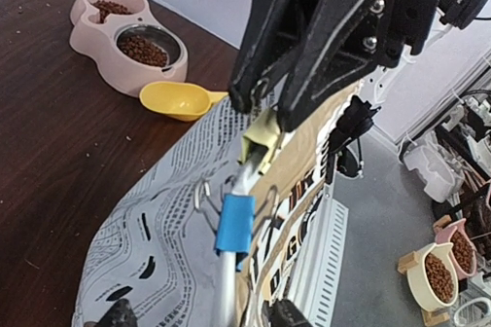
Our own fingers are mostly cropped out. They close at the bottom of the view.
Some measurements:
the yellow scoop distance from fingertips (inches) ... 16.1
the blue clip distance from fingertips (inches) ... 1.2
